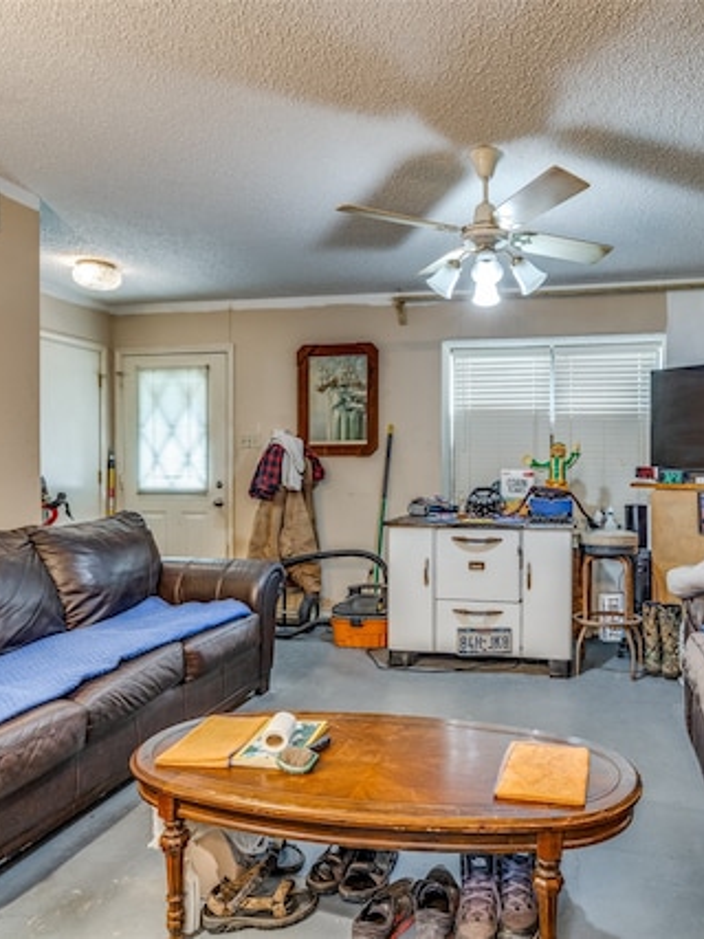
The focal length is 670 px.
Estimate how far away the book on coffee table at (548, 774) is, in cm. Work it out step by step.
Edges: (497, 774), (590, 774)
Physical size ≈ 22.4 cm
Size in the image = 590 - 497 = 93 px
Depth = focal length · physical size / size in the image = 670 · 22.4 / 93 = 161.4 cm
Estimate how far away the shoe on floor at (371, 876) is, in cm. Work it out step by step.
Edges: (341, 899), (398, 852)
Physical size ≈ 20.3 cm
Size in the image = √((398 - 341)² + (899 - 852)²) = 74 px
Depth = focal length · physical size / size in the image = 670 · 20.3 / 74 = 183.8 cm
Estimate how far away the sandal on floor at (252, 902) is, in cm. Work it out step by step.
Edges: (203, 904), (318, 896)
Physical size ≈ 30.0 cm
Size in the image = √((318 - 203)² + (904 - 896)²) = 115 px
Depth = focal length · physical size / size in the image = 670 · 30.0 / 115 = 174.8 cm
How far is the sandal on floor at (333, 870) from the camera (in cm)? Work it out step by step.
Edges: (340, 847), (316, 893)
Physical size ≈ 14.8 cm
Size in the image = √((340 - 316)² + (893 - 847)²) = 52 px
Depth = focal length · physical size / size in the image = 670 · 14.8 / 52 = 190.7 cm
